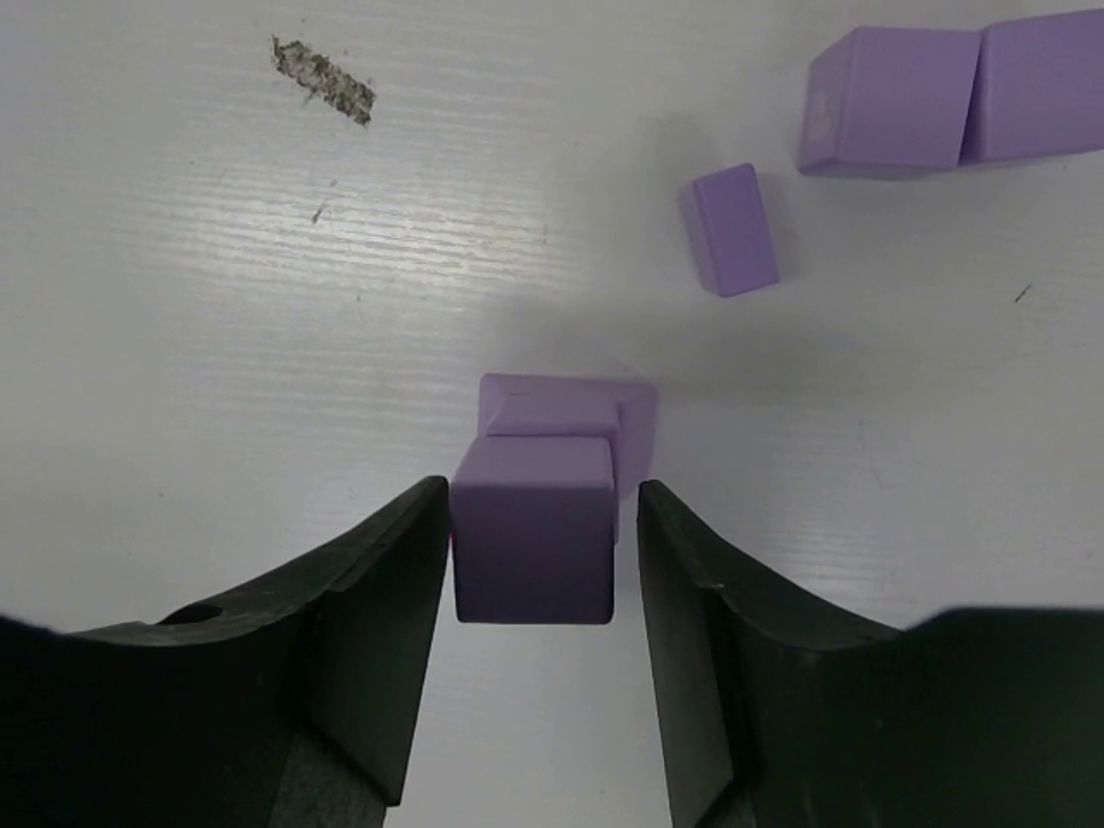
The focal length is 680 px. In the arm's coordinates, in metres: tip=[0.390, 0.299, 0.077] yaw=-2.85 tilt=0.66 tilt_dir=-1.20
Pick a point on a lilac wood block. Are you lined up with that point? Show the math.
Lilac wood block: at (633, 397)
Going straight down, the gripper lands at: (540, 495)
Offset right in the picture ~ 0.021 m
Offset up in the picture ~ 0.011 m
Picture right, in the arm's axes = (cos(yaw), sin(yaw)) = (cos(-2.85), sin(-2.85)) = (-0.958, -0.287)
Picture up, in the arm's axes = (-sin(yaw), cos(yaw)) = (0.287, -0.958)
Move = offset right * picture right + offset up * picture up = 0.021 * (-0.958, -0.287) + 0.011 * (0.287, -0.958) = (-0.017, -0.017) m
Goal = tip + move = (0.390, 0.299) + (-0.017, -0.017) = (0.373, 0.282) m
Distance to move = sqrt((-0.017)**2 + (-0.017)**2) = 0.024 m
Lined up (within 0.02 m)? 0.024 >= 0.02, so no
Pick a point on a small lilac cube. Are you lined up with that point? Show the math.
Small lilac cube: at (721, 202)
Going straight down, the gripper lands at: (540, 495)
Offset right in the picture ~ 0.040 m
Offset up in the picture ~ 0.064 m
Picture right, in the arm's axes = (cos(yaw), sin(yaw)) = (cos(-2.85), sin(-2.85)) = (-0.958, -0.287)
Picture up, in the arm's axes = (-sin(yaw), cos(yaw)) = (0.287, -0.958)
Move = offset right * picture right + offset up * picture up = 0.040 * (-0.958, -0.287) + 0.064 * (0.287, -0.958) = (-0.020, -0.073) m
Goal = tip + move = (0.390, 0.299) + (-0.020, -0.073) = (0.370, 0.226) m
Distance to move = sqrt((-0.020)**2 + (-0.073)**2) = 0.076 m
Lined up (within 0.02 m)? 0.076 >= 0.02, so no
